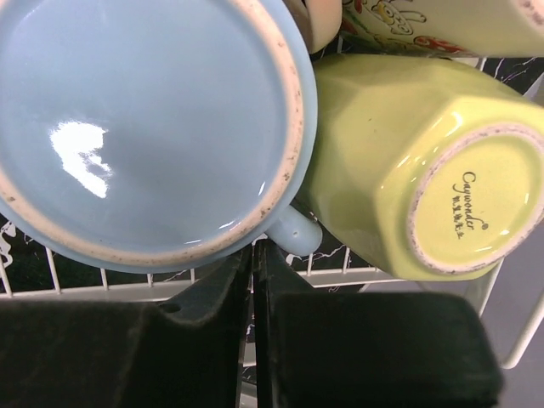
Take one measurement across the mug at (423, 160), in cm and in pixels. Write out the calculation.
True size ≈ 7.0 cm
Edge pixels: (416, 280), (430, 58)
Size in pixels = √((430 − 416)² + (280 − 58)²) = 222 px
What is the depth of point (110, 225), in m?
0.11
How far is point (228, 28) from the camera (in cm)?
9.6
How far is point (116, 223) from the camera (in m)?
0.11
